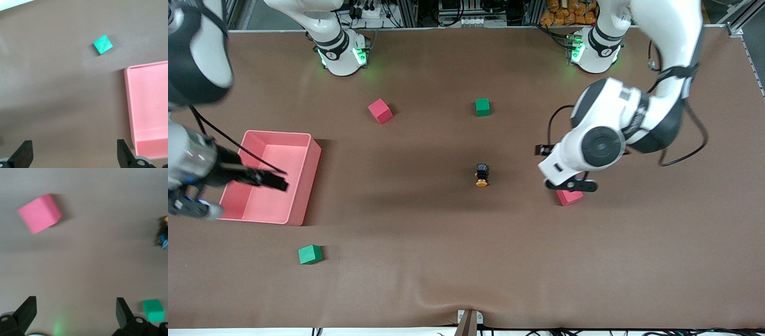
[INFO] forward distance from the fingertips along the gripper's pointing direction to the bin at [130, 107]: 330 mm
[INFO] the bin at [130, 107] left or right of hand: right
